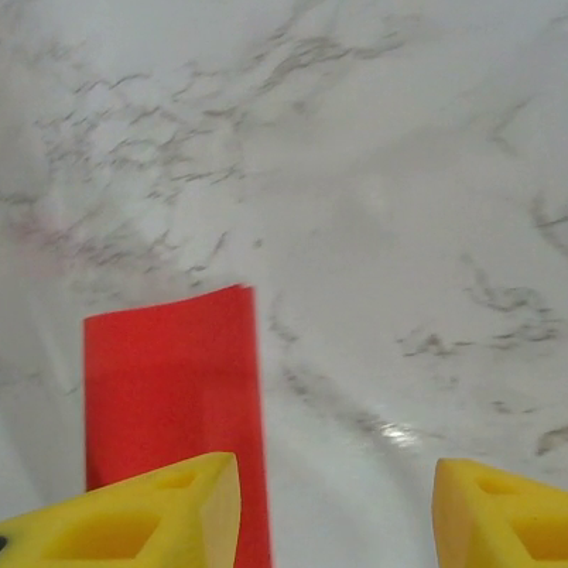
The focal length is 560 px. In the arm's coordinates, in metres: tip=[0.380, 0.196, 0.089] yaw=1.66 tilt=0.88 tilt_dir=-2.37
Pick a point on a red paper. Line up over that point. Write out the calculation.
Red paper: pixel (170, 370)
Where the gripper would land: (505, 449)
Error right in the picture ≈ -0.145 m
Error up in the picture ≈ 0.024 m
Picture right, in the arm's axes = (cos(yaw), sin(yaw)) = (cos(1.66), sin(1.66)) = (-0.089, 0.996)
Picture up, in the arm's axes = (-sin(yaw), cos(yaw)) = (-0.996, -0.089)
Move = error right * picture right + error up * picture up = -0.145 * (-0.089, 0.996) + 0.024 * (-0.996, -0.089) = (-0.011, -0.147) m
Goal = tip + move = (0.380, 0.196) + (-0.011, -0.147) = (0.369, 0.049) m
Distance to move = sqrt((-0.011)^2 + (-0.147)^2) = 0.147 m
Already lined up (within 0.02 m)? 0.147 >= 0.02, so no
